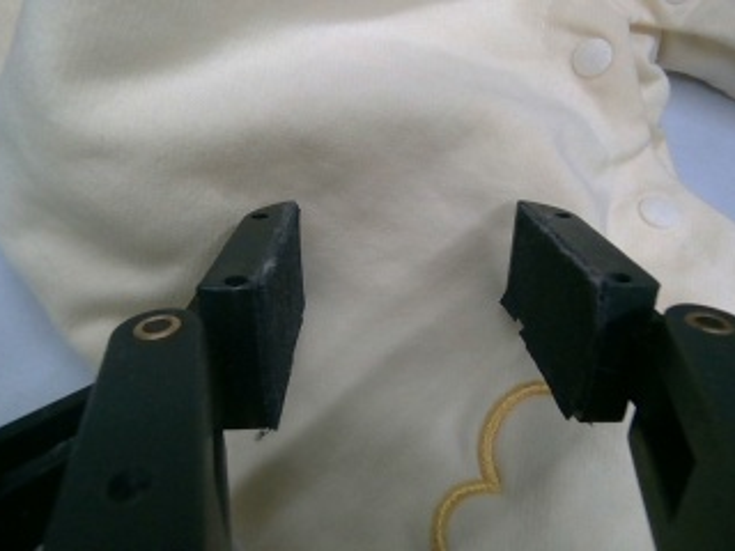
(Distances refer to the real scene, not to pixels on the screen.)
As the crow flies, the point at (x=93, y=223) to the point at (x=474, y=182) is eight centimetres.
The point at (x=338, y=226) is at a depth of eleven centimetres.
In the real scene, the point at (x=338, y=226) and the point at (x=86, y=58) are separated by six centimetres, point to point.
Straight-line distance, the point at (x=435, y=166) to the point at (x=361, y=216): two centimetres.
